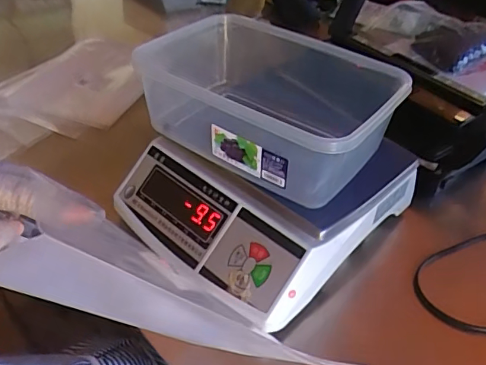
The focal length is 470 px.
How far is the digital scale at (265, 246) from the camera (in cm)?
57.7
